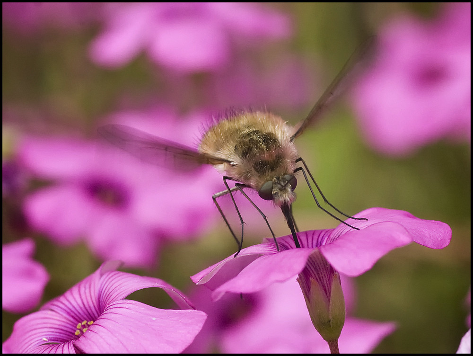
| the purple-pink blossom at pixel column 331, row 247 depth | 0.070 m |
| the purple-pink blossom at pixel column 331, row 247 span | 0.020 m |
